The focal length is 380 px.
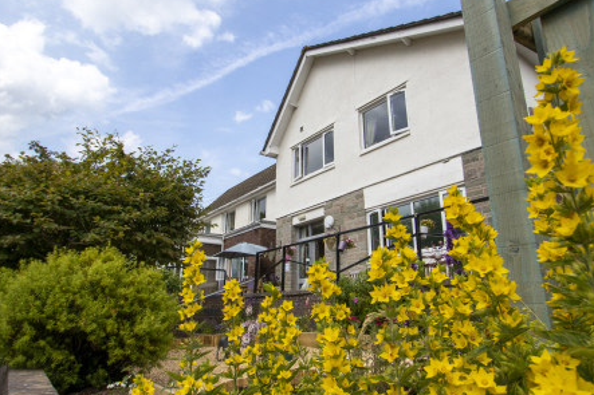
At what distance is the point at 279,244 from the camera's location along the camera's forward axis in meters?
12.9

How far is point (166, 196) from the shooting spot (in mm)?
9987

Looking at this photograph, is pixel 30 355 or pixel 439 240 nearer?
pixel 30 355

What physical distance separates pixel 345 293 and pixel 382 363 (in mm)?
4099

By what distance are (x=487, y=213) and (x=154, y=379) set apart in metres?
5.41

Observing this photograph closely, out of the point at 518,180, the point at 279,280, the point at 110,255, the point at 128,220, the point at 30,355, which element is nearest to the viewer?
the point at 518,180

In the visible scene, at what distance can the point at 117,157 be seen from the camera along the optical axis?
36.0ft

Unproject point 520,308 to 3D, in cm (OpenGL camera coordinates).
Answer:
(92, -46, -149)

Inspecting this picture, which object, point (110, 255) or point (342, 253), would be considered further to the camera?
point (342, 253)

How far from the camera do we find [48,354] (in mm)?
3874

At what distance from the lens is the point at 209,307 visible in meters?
10.4

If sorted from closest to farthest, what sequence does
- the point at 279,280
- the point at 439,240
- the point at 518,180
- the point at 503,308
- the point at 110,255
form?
the point at 503,308, the point at 518,180, the point at 110,255, the point at 439,240, the point at 279,280

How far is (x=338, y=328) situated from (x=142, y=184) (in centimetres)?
952

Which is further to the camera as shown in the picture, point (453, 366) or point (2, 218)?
point (2, 218)

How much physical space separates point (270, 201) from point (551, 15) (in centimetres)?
1457

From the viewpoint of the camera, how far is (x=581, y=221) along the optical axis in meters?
0.64

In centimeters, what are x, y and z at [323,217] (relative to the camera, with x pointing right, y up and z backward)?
(84, -58, -1114)

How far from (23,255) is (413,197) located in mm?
8086

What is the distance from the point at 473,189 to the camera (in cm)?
696

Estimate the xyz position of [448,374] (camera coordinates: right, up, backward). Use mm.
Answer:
(405, -469, -986)

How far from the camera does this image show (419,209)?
830cm

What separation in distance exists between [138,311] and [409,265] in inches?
143

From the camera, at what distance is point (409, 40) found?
885 cm
